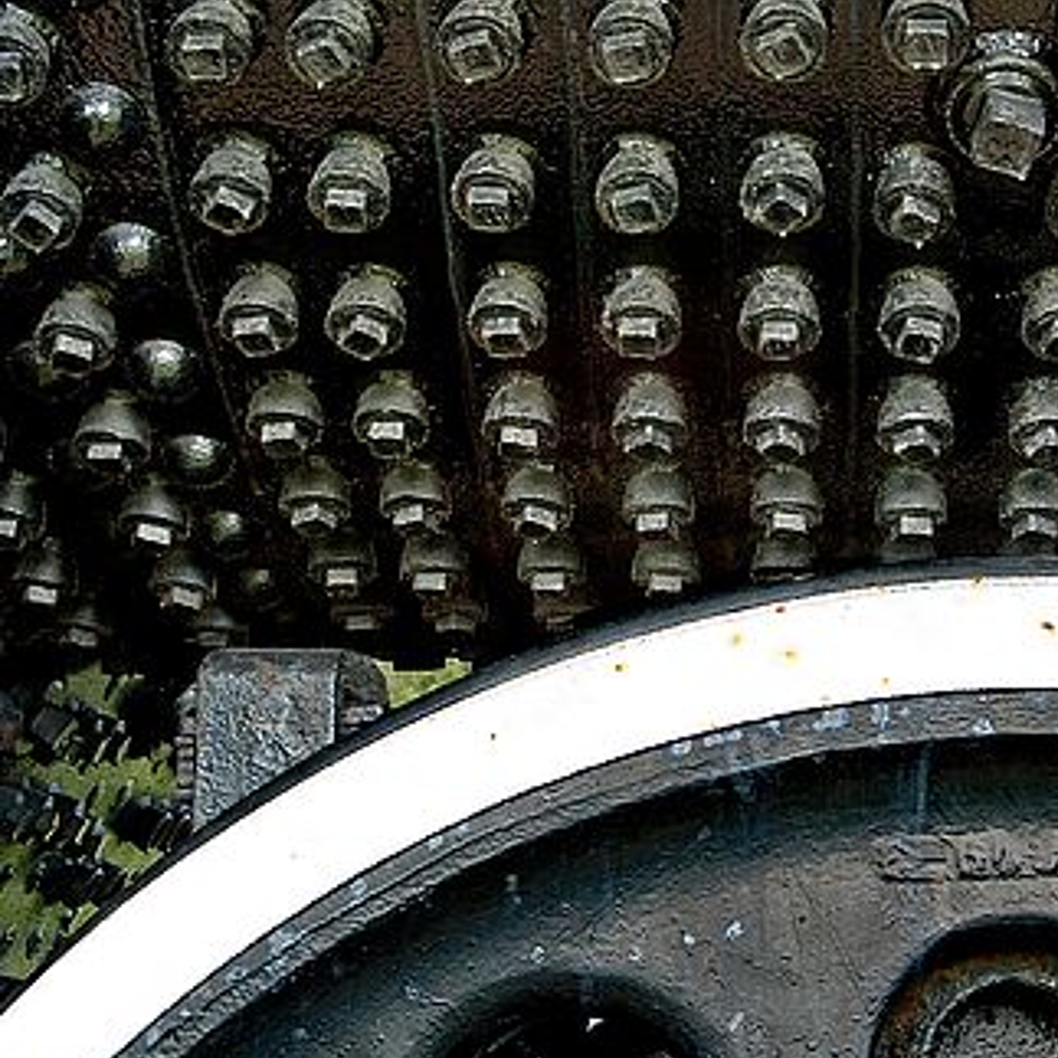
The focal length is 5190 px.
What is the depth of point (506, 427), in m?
2.888
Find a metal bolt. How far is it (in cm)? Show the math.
Pixel: (1003, 103)
Endpoints: (1000, 171), (1010, 31)
Size in pixels = √((1010 − 1000)² + (171 − 31)²) = 140 px
Real size ≈ 7.5 cm
Depth = focal length × real size ÷ size in pixels = 5190 × 7.5 ÷ 140 = 278.0 cm
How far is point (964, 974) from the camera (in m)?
2.611
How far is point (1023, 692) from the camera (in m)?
2.556
